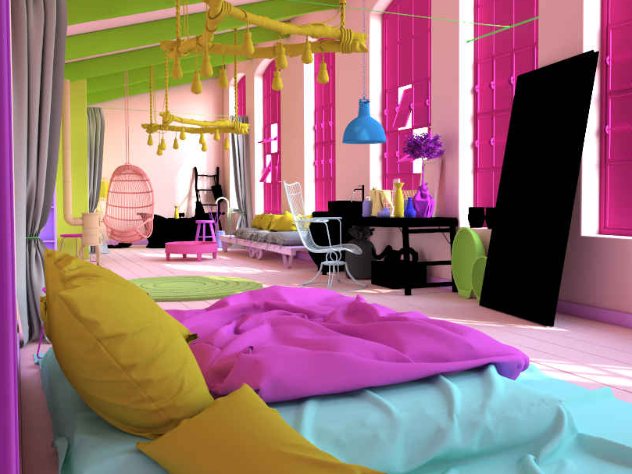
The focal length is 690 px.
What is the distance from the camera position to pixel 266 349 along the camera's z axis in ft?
9.45

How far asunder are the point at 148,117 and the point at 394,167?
25.6ft

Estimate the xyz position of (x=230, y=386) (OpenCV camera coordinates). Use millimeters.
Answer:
(-331, 582, 2695)

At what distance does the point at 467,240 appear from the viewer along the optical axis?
7.29 meters

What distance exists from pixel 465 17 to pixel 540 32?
133cm

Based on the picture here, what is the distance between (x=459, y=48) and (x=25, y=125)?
15.1 ft

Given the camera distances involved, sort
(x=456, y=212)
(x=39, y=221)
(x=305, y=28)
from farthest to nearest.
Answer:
(x=456, y=212) > (x=305, y=28) > (x=39, y=221)

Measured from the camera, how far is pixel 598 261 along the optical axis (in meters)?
5.84

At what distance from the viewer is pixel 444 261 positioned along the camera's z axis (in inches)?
297

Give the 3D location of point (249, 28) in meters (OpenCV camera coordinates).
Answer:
(-1.13, -3.55, 11.69)

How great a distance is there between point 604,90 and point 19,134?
476 cm

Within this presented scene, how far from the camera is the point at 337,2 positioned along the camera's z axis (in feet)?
33.2

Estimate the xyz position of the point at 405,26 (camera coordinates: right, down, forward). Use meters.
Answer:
(1.16, -2.72, 8.91)

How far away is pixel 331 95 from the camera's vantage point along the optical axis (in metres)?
11.0

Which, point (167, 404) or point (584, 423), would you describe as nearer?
point (167, 404)

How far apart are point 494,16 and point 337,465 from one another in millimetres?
6243

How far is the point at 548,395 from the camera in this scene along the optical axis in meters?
2.98

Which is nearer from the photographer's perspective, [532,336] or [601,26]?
[532,336]

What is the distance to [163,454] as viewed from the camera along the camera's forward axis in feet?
7.30

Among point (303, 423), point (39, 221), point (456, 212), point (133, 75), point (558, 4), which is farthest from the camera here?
point (133, 75)

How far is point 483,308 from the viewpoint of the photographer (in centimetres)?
654

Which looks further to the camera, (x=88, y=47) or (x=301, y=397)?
(x=88, y=47)

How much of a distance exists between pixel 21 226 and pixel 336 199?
19.7ft
